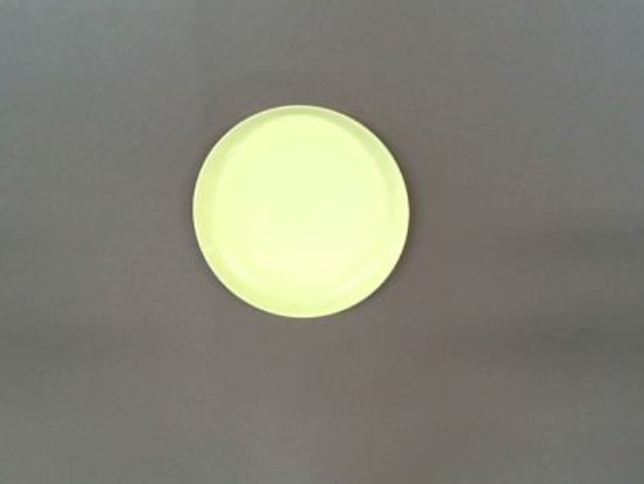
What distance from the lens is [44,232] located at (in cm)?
57.1

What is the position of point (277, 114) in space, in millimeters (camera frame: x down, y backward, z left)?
(-107, -533, 37)

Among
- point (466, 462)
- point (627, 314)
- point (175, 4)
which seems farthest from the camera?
point (466, 462)

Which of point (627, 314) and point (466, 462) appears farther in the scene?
point (466, 462)

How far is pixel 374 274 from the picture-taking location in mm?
558

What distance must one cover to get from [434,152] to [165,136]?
0.231 m

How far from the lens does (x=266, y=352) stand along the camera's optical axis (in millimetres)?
593

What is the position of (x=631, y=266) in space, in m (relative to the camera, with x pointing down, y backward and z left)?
(0.022, -0.556, -0.277)

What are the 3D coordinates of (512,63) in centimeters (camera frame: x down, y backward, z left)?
(-14.5, -51.9, -15.5)

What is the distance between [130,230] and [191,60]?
159mm

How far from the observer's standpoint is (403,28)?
516 mm

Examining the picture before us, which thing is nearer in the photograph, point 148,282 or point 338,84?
point 338,84

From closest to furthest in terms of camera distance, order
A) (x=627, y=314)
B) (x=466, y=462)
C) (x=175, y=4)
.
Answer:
(x=175, y=4), (x=627, y=314), (x=466, y=462)

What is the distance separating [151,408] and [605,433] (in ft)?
1.472

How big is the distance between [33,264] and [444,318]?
0.384 meters

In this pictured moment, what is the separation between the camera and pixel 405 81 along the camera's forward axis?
52.6 cm

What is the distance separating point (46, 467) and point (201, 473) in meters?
0.163

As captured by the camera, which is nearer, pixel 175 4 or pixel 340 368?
pixel 175 4

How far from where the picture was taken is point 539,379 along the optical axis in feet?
1.929

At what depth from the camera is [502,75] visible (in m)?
0.522

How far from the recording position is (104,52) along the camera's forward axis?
1.739ft

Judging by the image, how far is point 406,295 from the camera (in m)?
0.573

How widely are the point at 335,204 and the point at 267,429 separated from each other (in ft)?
0.777
